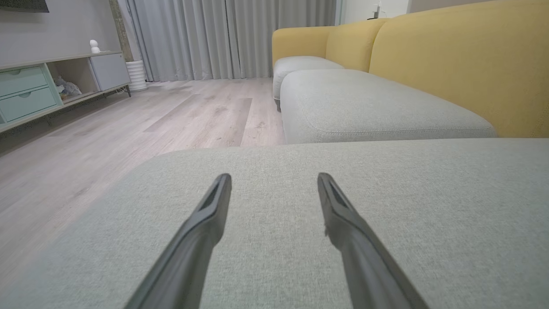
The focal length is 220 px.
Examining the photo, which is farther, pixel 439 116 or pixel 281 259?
pixel 439 116

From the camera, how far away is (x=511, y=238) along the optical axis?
187 millimetres

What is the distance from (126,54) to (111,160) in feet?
7.198

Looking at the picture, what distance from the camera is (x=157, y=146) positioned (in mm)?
1309

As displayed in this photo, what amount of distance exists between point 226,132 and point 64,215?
927mm

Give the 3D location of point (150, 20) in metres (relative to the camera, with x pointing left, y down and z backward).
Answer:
(1.772, -1.929, -3.112)

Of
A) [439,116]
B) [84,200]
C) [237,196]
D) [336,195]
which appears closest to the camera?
[336,195]

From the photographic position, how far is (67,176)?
103.0 centimetres

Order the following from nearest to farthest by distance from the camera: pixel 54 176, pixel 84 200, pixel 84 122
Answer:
pixel 84 200, pixel 54 176, pixel 84 122

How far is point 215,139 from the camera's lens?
53.88 inches

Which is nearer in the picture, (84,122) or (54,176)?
(54,176)

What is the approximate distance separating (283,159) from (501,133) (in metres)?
0.711

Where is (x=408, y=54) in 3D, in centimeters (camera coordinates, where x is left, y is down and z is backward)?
(-66.2, -49.5, -107.2)

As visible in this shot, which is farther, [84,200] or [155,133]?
[155,133]

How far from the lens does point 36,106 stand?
1.443 metres

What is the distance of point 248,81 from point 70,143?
7.582ft

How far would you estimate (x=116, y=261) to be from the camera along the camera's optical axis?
19.7cm

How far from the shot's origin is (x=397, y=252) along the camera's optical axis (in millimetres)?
184

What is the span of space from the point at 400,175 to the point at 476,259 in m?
0.130

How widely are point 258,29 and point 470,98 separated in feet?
10.364

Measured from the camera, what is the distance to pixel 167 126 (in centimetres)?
160.5

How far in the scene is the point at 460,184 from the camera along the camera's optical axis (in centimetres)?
26.1

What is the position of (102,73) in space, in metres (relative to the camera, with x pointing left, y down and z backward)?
(1.675, -0.794, -2.078)
